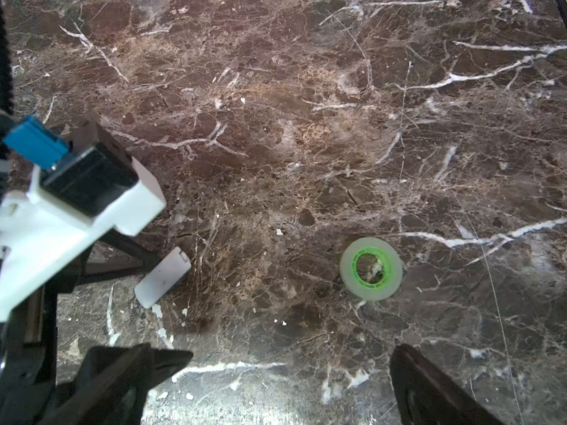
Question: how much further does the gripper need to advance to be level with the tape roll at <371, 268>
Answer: 4.3 inches

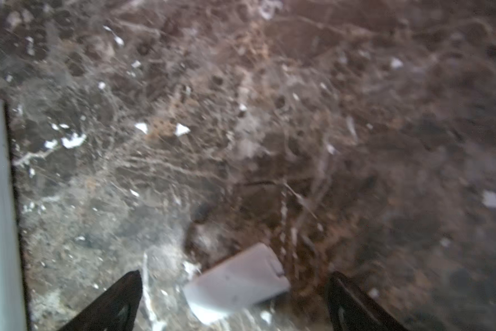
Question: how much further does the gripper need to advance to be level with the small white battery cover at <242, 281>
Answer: 0.3 inches

